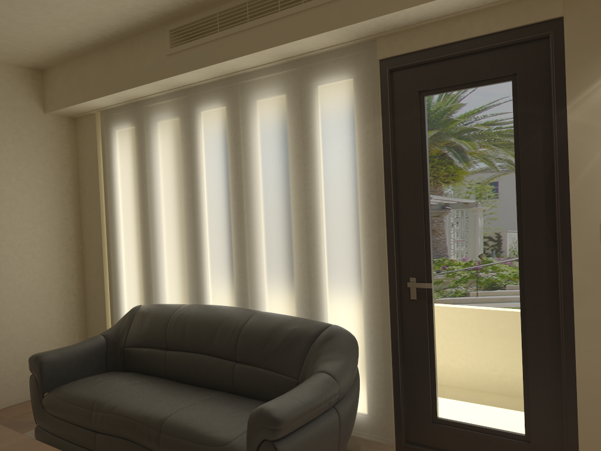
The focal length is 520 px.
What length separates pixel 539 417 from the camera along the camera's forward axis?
8.95 feet

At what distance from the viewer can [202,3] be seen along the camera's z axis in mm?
3510

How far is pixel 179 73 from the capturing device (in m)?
3.76

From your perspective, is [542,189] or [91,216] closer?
[542,189]

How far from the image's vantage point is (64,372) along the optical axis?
375 centimetres

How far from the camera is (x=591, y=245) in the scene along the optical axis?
2.53 meters

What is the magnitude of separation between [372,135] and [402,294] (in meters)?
0.98

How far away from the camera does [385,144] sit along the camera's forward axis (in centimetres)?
316

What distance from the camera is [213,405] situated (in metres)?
3.01

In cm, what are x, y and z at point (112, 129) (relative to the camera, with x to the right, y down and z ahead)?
(-170, -87, 471)

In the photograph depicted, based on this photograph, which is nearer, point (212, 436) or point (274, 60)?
point (212, 436)

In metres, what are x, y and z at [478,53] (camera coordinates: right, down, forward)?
(0.97, -0.94, 2.83)

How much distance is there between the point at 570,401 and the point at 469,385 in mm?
531

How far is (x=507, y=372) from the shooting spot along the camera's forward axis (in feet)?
9.33

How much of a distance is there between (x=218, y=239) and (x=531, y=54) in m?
2.45

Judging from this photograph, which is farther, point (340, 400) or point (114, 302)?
point (114, 302)

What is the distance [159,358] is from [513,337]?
239cm

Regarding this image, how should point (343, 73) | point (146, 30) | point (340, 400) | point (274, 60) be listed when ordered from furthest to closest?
point (146, 30)
point (274, 60)
point (343, 73)
point (340, 400)

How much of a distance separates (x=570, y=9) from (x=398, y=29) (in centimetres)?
89

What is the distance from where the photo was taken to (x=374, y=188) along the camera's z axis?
3190 millimetres

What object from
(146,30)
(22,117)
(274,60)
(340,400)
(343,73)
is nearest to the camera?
(340,400)

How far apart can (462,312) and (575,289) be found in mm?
618

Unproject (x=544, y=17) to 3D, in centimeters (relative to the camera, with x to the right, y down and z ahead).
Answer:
(122, -104, 260)
